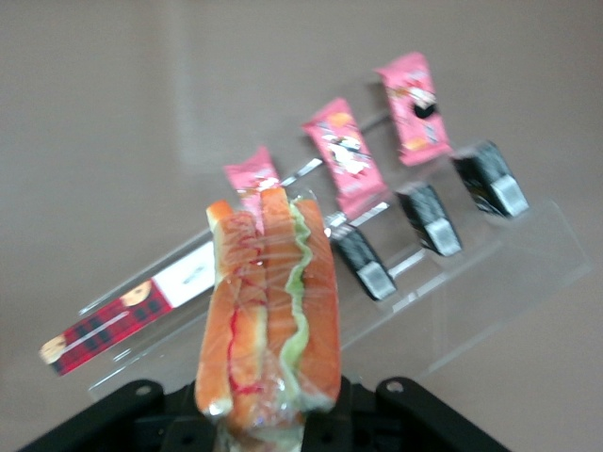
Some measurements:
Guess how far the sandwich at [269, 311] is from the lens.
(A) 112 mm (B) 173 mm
A
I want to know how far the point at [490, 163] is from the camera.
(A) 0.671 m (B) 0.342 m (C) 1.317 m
B
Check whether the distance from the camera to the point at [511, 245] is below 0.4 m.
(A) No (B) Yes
A
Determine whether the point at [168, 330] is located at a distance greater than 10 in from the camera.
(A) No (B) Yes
B
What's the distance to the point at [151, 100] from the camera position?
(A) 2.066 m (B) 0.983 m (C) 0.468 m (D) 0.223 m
C
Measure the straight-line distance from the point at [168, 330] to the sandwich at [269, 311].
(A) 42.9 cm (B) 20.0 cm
A
